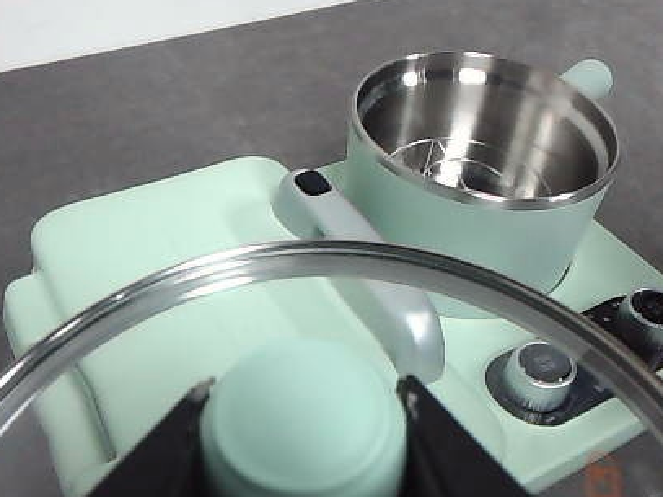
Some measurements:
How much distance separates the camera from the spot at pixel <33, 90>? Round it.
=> About 67 cm.
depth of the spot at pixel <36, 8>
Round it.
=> About 67 cm.
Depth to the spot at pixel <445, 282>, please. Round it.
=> About 19 cm.
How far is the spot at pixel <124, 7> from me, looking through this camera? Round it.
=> About 72 cm.
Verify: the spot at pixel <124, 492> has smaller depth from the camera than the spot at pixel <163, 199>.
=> Yes.
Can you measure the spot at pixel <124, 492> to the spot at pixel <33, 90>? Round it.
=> About 66 cm.
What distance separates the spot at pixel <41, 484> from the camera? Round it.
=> About 31 cm.
